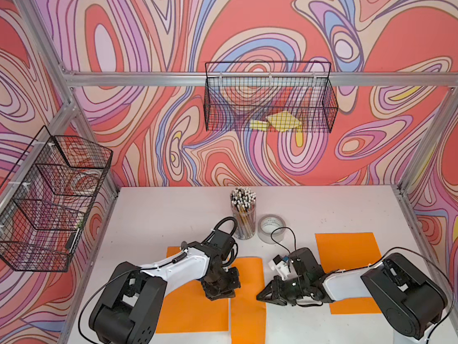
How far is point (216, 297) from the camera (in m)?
0.839
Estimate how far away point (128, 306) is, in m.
0.513
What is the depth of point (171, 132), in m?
1.081
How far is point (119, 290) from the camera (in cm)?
50.0
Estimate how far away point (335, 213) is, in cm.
115.1
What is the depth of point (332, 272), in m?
0.745
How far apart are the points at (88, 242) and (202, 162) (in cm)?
50.4
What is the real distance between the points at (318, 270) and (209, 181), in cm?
63.1
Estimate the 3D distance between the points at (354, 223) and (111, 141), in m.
0.934
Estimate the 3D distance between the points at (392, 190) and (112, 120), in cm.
109.0
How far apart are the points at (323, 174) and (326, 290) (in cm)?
62.0
